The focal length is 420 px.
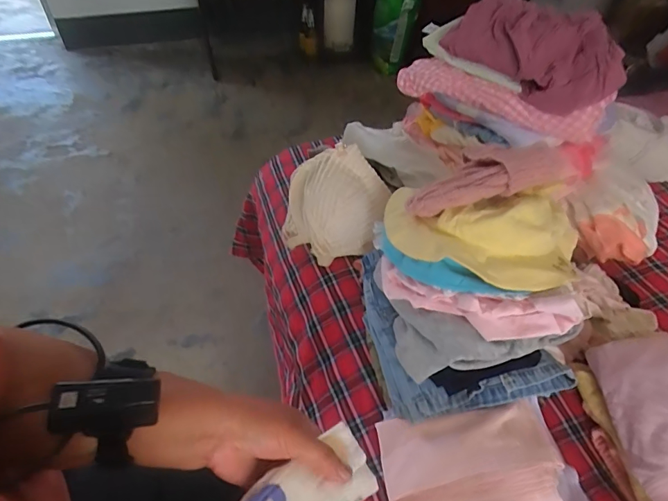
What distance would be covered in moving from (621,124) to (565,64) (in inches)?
12.29

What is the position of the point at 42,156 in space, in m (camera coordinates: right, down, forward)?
(-1.206, -0.390, 1.733)

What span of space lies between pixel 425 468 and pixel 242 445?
190 mm

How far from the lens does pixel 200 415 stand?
35.0 cm

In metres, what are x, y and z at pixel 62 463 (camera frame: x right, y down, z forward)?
(-0.206, 0.161, 0.326)

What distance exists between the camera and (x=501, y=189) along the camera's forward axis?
0.440 metres

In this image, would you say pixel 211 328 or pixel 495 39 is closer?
pixel 495 39

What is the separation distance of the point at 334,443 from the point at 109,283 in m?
1.106

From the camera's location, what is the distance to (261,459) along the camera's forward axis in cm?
36.1

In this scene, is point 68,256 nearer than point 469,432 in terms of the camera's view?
No

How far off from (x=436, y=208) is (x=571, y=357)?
29.8cm

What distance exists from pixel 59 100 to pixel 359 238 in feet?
7.586

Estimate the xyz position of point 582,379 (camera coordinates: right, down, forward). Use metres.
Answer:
(0.290, 0.150, 0.501)

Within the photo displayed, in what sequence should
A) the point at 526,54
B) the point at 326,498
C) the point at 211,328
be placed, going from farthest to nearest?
the point at 211,328 > the point at 526,54 > the point at 326,498

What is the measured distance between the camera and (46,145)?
5.694 feet

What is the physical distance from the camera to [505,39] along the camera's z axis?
0.638m

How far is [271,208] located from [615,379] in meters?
0.574

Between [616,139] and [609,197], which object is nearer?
[609,197]

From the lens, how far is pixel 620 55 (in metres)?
0.556

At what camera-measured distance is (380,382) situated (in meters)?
0.520

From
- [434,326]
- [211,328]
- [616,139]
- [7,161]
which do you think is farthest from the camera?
[7,161]

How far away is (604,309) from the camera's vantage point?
0.544 metres

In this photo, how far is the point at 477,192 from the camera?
44.3cm
